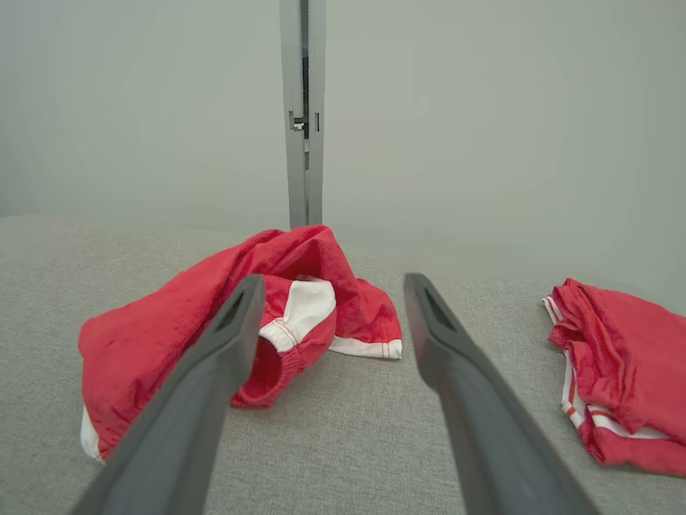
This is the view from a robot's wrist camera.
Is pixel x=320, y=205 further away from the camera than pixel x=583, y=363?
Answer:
Yep
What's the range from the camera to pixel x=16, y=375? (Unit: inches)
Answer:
10 in
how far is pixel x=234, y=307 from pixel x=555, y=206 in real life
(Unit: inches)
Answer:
30 in
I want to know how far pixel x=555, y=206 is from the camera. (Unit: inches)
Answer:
28 in
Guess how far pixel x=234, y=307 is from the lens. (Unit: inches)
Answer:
4 in
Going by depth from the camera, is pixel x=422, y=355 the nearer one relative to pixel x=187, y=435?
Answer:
Nope
